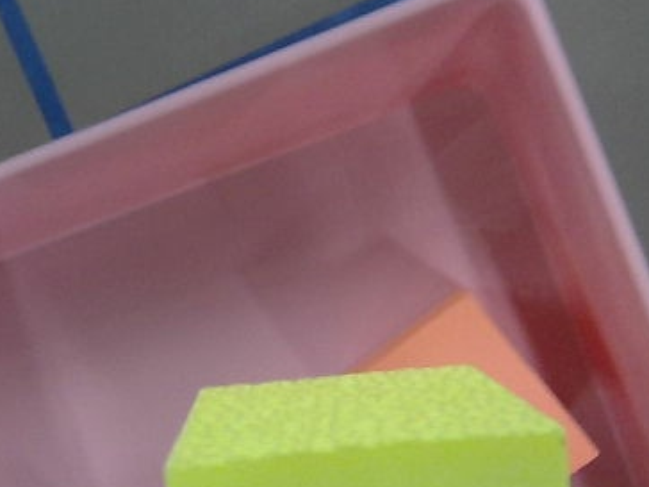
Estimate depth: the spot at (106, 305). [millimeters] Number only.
334

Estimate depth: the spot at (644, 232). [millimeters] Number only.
308

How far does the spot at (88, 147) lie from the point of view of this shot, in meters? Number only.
0.235

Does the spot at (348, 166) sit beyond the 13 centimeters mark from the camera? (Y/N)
Y

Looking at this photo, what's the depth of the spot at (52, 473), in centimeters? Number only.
33.8

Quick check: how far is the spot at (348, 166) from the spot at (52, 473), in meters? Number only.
0.176

